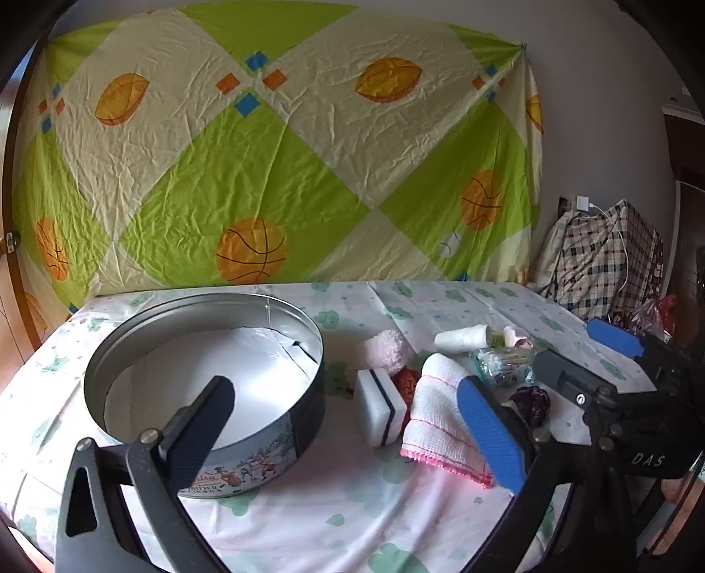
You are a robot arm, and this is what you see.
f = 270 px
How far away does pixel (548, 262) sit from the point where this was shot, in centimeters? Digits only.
65.4

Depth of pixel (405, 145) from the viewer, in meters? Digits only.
0.477

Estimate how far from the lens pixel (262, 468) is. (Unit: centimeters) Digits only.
16.7

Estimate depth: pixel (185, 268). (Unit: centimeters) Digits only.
48.4

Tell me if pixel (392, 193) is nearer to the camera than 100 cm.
Yes

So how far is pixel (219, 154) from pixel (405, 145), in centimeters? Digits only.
36.5

